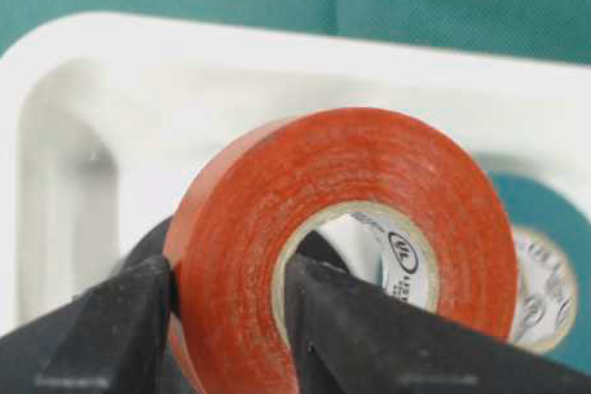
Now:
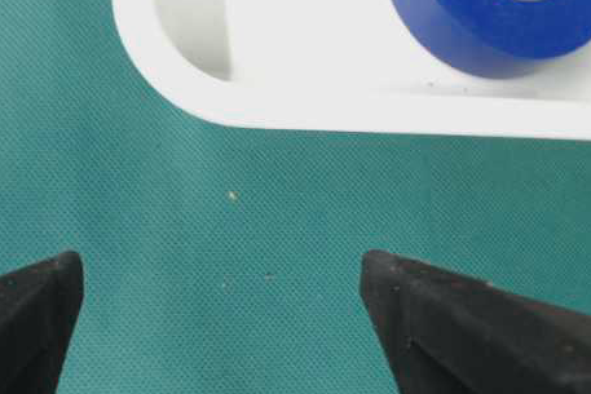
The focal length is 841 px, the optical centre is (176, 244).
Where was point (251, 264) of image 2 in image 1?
out of view
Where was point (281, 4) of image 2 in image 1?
out of view
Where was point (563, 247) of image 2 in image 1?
out of view
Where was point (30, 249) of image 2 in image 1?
out of view
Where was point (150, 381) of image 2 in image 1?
out of view
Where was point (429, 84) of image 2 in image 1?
out of view
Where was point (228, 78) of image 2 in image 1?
out of view
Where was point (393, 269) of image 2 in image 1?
on the gripper
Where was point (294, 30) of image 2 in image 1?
out of view
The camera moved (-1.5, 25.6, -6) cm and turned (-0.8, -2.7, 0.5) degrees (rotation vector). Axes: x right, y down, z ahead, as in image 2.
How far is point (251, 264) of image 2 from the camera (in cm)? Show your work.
In image 1: out of view, so can't triangulate
Depth by eye ≈ 24.6 cm
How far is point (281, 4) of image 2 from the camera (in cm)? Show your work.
In image 1: out of view, so can't triangulate
Depth by eye ≈ 25.6 cm
